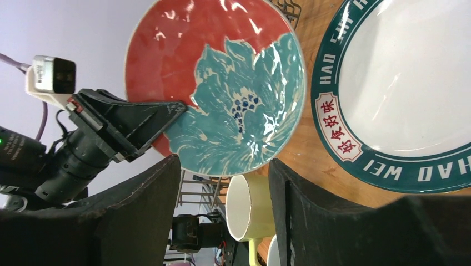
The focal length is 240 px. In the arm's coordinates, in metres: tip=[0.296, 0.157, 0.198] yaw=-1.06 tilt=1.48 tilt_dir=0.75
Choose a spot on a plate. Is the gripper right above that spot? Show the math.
Plate: at (215, 56)
Spot straight below the gripper: (379, 179)
Offset right in the picture ≈ -0.064 m
Offset up in the picture ≈ 0.142 m
Picture right, in the arm's axes = (cos(yaw), sin(yaw)) = (cos(-1.06), sin(-1.06)) = (0.489, -0.872)
Picture up, in the arm's axes = (-sin(yaw), cos(yaw)) = (0.872, 0.489)
Move = offset right × picture right + offset up × picture up = -0.064 × (0.489, -0.872) + 0.142 × (0.872, 0.489) = (0.093, 0.125) m
Target = tip + move = (0.296, 0.157) + (0.093, 0.125) = (0.389, 0.282) m
Length of the move = √(0.093² + 0.125²) = 0.156 m
Lined up (within 0.02 m)? 0.156 ≥ 0.02, so no
